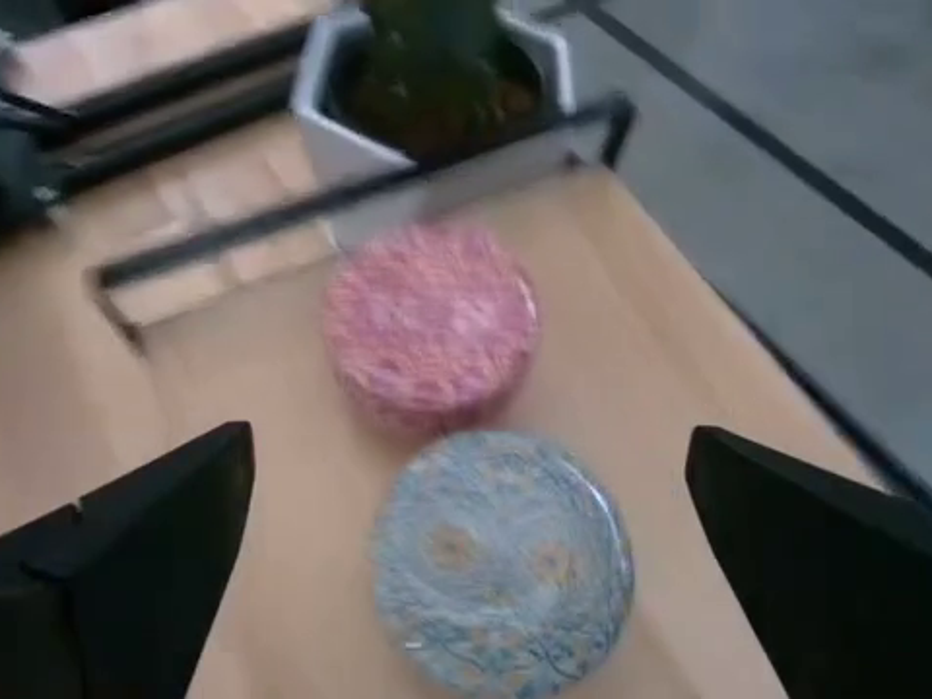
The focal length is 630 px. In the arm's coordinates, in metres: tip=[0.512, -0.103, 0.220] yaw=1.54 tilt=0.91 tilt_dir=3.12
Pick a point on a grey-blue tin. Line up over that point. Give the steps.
Grey-blue tin: at (503, 554)
Spot straight below the gripper: (466, 522)
Offset right in the image ≈ 0.008 m
Offset up in the image ≈ -0.007 m
Image right, in the arm's axes = (cos(yaw), sin(yaw)) = (cos(1.54), sin(1.54)) = (0.031, 1.000)
Image up, in the arm's axes = (-sin(yaw), cos(yaw)) = (-1.000, 0.031)
Move = offset right × image right + offset up × image up = 0.008 × (0.031, 1.000) + (-0.007) × (-1.000, 0.031) = (0.007, 0.008) m
Goal = tip + move = (0.512, -0.103) + (0.007, 0.008) = (0.519, -0.095) m
Length of the move = √(0.007² + 0.008²) = 0.011 m
Lined up before moving (within 0.02 m)? 0.011 < 0.02, so yes
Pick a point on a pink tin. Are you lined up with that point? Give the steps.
Pink tin: at (432, 319)
Spot straight below the gripper: (466, 522)
Offset right in the image ≈ -0.008 m
Offset up in the image ≈ 0.056 m
Image right, in the arm's axes = (cos(yaw), sin(yaw)) = (cos(1.54), sin(1.54)) = (0.031, 1.000)
Image up, in the arm's axes = (-sin(yaw), cos(yaw)) = (-1.000, 0.031)
Move = offset right × image right + offset up × image up = -0.008 × (0.031, 1.000) + 0.056 × (-1.000, 0.031) = (-0.056, -0.006) m
Goal = tip + move = (0.512, -0.103) + (-0.056, -0.006) = (0.456, -0.109) m
Length of the move = √((-0.056)² + (-0.006)²) = 0.056 m
Lined up (within 0.02 m)? 0.056 ≥ 0.02, so no
